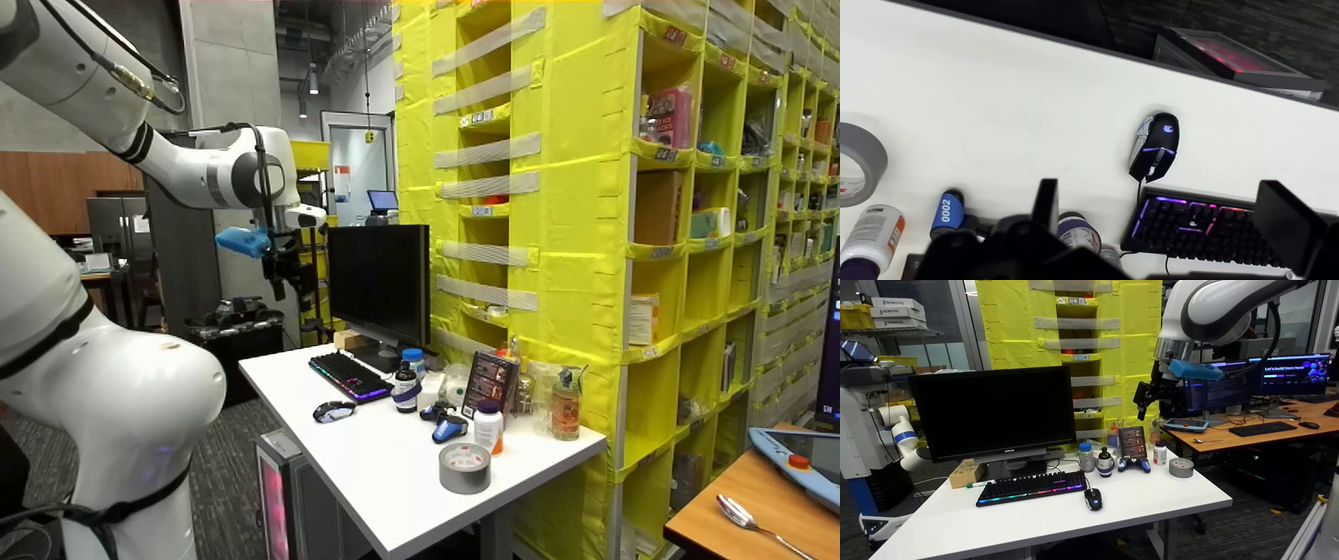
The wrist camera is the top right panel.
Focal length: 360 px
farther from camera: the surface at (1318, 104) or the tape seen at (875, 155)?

surface at (1318, 104)

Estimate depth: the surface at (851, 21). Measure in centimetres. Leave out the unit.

41.3

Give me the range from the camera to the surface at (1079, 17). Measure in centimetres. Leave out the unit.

110.4

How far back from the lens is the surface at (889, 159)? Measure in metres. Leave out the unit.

0.500

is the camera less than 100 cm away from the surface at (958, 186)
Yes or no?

yes

